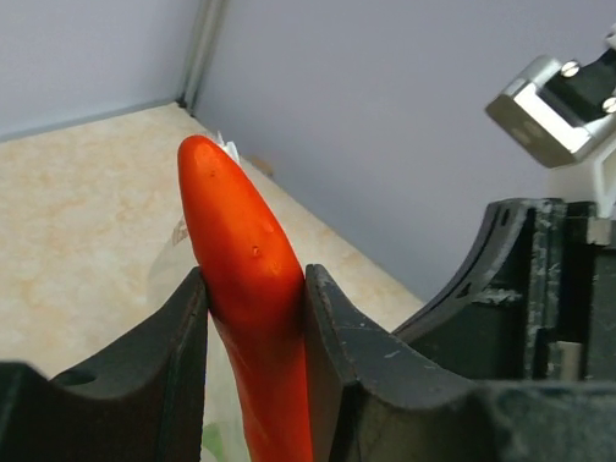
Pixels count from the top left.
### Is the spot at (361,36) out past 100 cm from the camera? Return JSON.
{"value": false}

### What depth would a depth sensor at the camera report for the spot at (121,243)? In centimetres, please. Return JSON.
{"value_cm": 57.4}

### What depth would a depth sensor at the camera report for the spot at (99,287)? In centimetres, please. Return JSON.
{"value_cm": 52.0}

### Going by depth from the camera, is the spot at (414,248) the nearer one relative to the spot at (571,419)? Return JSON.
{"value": false}

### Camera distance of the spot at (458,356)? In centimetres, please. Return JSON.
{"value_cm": 21.7}

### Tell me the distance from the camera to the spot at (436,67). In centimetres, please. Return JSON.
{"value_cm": 65.1}

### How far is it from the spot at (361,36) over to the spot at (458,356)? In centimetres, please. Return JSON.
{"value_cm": 56.1}

